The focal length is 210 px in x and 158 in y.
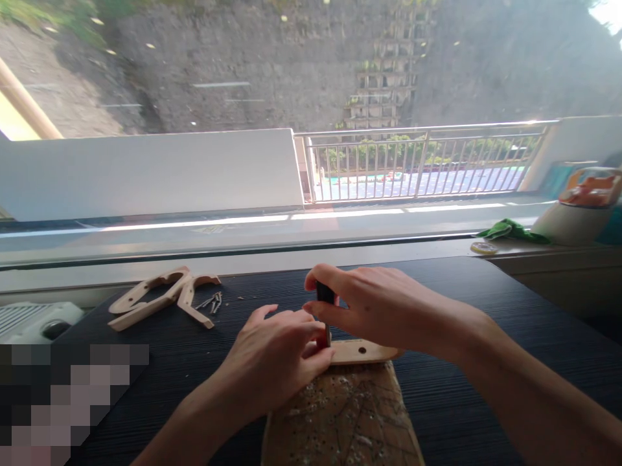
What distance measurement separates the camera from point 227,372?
16.6 centimetres

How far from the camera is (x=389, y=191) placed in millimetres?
2813

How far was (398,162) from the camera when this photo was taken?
106.91 inches

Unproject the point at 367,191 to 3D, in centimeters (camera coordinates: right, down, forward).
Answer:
(78.9, -76.0, 279.7)

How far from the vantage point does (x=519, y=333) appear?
9.99 inches

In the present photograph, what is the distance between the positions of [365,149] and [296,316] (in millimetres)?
2915

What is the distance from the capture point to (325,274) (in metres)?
0.174

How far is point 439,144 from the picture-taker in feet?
8.223

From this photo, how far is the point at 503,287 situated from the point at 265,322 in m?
0.406

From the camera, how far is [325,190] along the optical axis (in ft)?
9.249

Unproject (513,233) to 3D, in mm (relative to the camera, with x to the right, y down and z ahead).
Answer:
(529, 1, 488)

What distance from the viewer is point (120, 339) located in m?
0.338

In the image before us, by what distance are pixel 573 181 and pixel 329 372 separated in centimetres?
74.8

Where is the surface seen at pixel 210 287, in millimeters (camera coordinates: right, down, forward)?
(-201, 146, 439)

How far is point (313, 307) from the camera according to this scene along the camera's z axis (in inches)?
7.13
